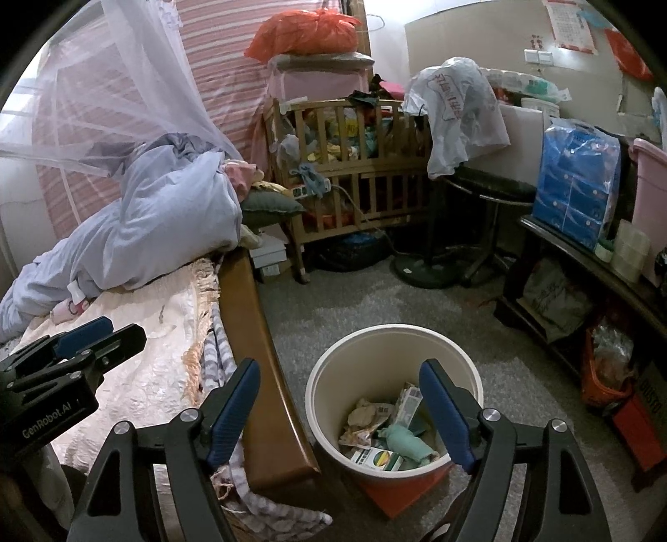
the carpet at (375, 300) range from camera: 1.08m
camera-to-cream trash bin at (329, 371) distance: 0.41m
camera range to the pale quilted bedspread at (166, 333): 0.35m
